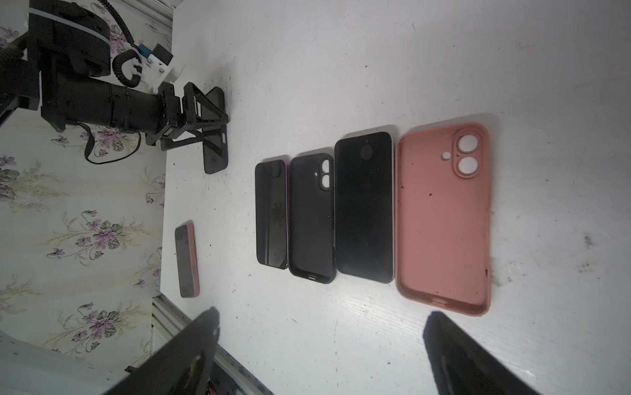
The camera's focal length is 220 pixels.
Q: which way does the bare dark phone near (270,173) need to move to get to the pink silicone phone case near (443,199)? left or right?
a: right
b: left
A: a
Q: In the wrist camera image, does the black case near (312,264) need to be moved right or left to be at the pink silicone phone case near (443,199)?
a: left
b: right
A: b
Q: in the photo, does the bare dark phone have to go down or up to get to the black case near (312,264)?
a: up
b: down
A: b
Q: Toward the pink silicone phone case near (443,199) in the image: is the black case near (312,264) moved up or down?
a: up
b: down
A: a
